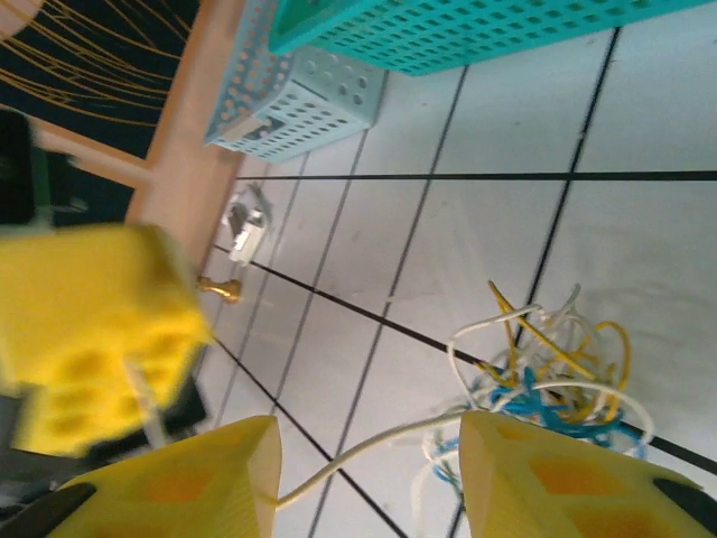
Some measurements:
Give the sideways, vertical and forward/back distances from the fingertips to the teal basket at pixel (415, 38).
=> right by 3.0 centimetres, then up by 8.0 centimetres, then forward by 22.1 centimetres
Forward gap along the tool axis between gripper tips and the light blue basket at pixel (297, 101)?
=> 29.5 centimetres
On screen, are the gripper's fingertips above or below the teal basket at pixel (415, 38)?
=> below
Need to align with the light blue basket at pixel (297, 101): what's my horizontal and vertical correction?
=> left by 5.0 centimetres, then up by 3.9 centimetres
